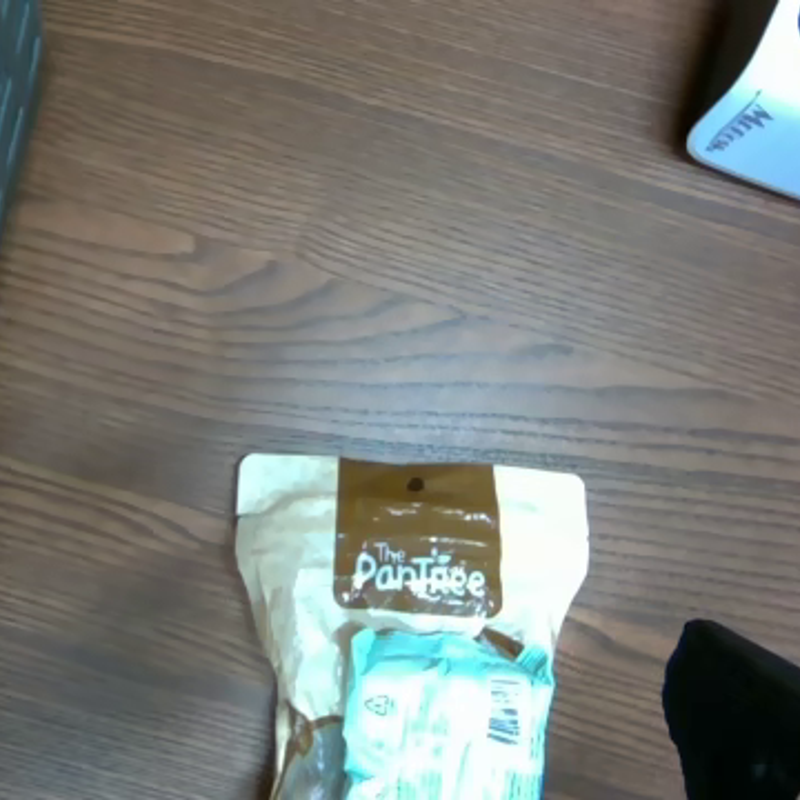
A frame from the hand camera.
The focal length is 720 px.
<question>Which of the barcode or the snack pouch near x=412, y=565 has the larger y coordinate if y increases downward in the image?</question>
<answer>the barcode</answer>
<question>To close the sideways distance to the barcode, should the arm shift right or left as seen by the wrist camera?</question>
<answer>right</answer>
<question>If paint floods the photo upward from the bottom, does the barcode stay clear of it longer than the snack pouch?</question>
<answer>no</answer>
